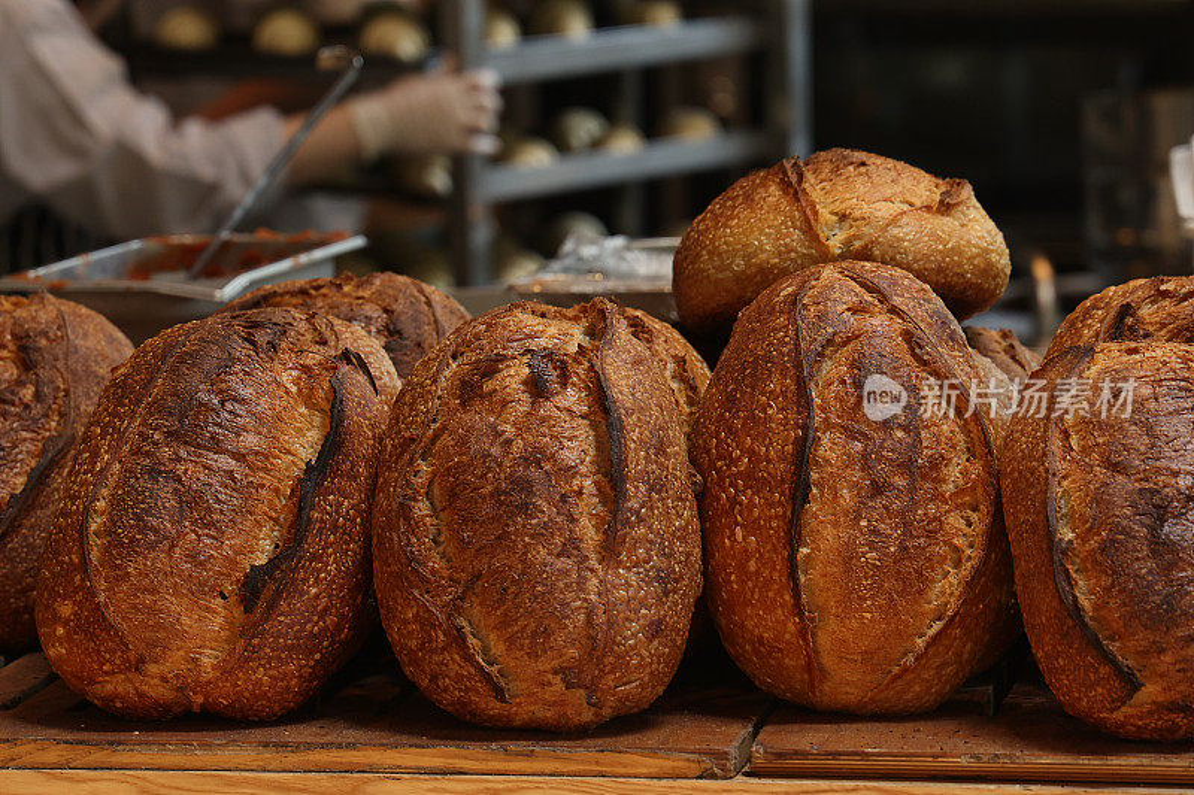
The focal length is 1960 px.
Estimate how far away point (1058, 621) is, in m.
1.165
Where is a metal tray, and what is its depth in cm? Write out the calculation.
Location: (608, 275)
Edge pixels: (512, 285), (670, 272)
Size in the image = √((670 − 512)² + (285 − 272)²) = 159 px
True size ≈ 13.7 cm
Depth = focal length × true size ÷ size in the image = 1960 × 13.7 ÷ 159 = 168.9 cm
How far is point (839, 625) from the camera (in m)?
1.190
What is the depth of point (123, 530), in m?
1.213
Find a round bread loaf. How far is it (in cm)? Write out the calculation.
Location: (851, 495)
Edge pixels: (824, 267), (878, 710)
Size in the image = √((878 − 824)² + (710 − 267)²) = 446 px
True size ≈ 27.4 cm
Depth = focal length × true size ÷ size in the image = 1960 × 27.4 ÷ 446 = 120.4 cm
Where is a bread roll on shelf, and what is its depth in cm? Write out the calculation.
Location: (838, 230)
Edge pixels: (679, 245), (993, 224)
Size in the image = √((993 − 679)² + (245 − 224)²) = 315 px
True size ≈ 21.3 cm
Depth = focal length × true size ÷ size in the image = 1960 × 21.3 ÷ 315 = 132.5 cm
